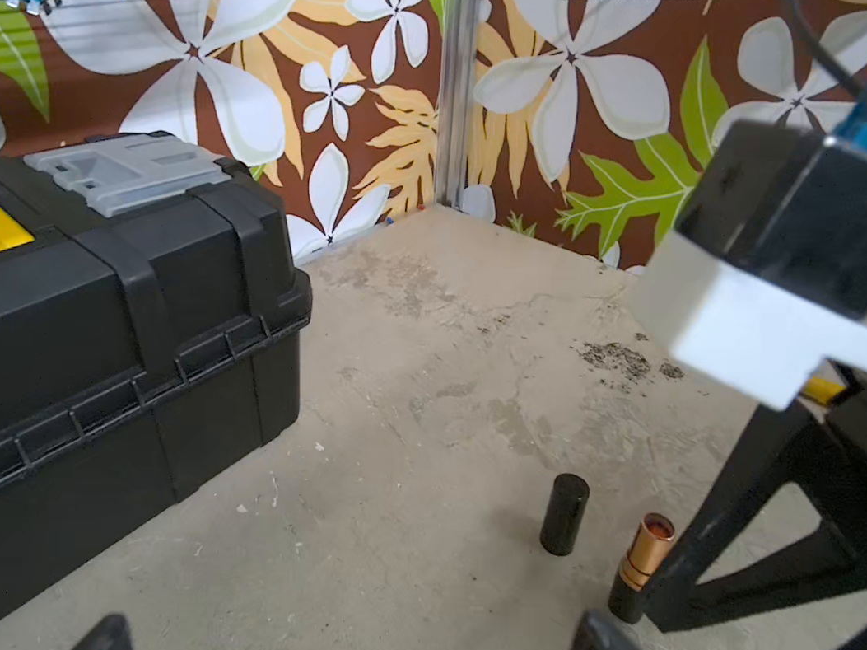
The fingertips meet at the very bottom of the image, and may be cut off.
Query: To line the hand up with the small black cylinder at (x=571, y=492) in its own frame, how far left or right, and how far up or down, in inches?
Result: Go 4.8 inches to the right and 5.2 inches down.
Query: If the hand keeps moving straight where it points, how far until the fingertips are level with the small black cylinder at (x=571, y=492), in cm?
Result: 18.2 centimeters more.
